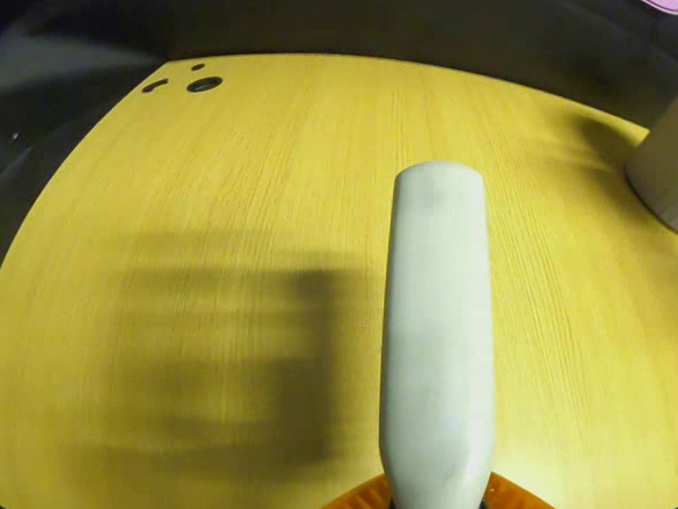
From where this photo was taken, how far away is the spot at (567,335)?
A: 97 millimeters B: 410 millimeters C: 156 millimeters D: 253 millimeters
D: 253 millimeters
How much farther from the viewer is the spot at (195,300) than the spot at (422,183)?
A: 86 millimeters B: 143 millimeters
B: 143 millimeters
Distance of the spot at (259,95) from the lens?
A: 471 millimeters B: 891 millimeters
A: 471 millimeters
